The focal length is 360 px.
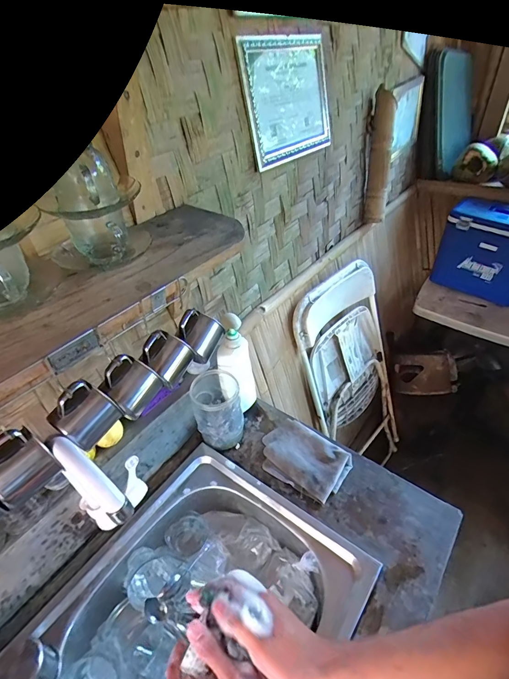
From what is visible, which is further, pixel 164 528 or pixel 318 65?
pixel 318 65

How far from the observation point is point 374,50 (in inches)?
42.20

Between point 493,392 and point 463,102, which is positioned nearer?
point 463,102

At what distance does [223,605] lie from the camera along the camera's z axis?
0.382 meters

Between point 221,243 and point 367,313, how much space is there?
3.029 ft

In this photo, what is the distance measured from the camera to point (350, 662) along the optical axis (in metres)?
0.355

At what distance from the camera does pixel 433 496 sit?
2.181ft

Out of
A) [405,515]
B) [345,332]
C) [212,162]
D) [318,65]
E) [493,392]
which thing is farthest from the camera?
[493,392]

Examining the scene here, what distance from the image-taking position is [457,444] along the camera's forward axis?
1731mm

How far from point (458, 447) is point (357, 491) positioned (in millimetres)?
1332

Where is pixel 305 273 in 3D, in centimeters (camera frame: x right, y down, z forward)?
(16.2, -20.8, 113.6)

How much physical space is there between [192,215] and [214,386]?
0.353 m

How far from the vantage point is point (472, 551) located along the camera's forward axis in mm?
1381

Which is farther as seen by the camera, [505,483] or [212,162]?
[505,483]

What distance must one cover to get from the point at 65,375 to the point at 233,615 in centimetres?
45.5

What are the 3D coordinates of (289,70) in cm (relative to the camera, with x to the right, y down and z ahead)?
(8.1, -62.0, 82.7)

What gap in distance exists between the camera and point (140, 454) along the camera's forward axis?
0.699m

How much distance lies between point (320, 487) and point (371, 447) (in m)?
1.134

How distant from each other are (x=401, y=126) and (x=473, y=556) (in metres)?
1.635

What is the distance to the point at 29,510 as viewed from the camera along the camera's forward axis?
1.853ft

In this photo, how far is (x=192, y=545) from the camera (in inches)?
27.88

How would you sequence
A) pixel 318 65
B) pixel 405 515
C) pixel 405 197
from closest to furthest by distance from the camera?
pixel 405 515 → pixel 318 65 → pixel 405 197

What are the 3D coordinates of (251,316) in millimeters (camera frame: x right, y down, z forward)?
(-7, -63, 973)
